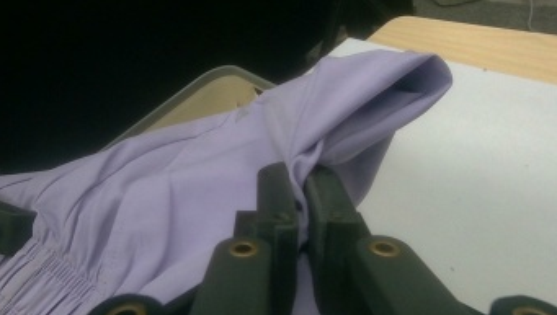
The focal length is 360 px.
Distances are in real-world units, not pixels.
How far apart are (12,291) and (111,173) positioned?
0.069 metres

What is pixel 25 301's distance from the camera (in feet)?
0.488

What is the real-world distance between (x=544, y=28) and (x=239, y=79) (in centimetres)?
146.9

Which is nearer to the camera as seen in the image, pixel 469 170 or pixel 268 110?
pixel 268 110

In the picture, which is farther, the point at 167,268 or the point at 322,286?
the point at 167,268

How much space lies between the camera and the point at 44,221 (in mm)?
170

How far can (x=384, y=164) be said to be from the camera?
0.347 m

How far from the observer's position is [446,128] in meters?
0.349

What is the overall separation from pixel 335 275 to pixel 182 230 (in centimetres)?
8.1

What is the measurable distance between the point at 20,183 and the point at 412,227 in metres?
0.276

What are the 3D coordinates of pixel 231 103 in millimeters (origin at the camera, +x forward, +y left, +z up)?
(438, 59, 66)

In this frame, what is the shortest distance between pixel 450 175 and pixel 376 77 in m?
0.235

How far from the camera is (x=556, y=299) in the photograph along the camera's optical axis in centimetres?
22.8

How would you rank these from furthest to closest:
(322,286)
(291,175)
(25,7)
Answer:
(25,7), (291,175), (322,286)

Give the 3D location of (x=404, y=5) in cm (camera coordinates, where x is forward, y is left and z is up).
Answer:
(140.8, -48.6, 58.8)

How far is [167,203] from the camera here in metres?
0.153

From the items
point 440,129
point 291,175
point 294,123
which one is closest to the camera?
point 291,175

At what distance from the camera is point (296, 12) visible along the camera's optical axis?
1292 millimetres

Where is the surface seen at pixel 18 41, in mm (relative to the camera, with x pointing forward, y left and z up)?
(645, 487, 218)

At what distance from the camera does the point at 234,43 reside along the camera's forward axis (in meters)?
1.126

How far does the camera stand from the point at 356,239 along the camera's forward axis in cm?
7.9

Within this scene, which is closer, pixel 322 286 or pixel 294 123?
pixel 322 286

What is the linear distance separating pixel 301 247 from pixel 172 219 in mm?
80
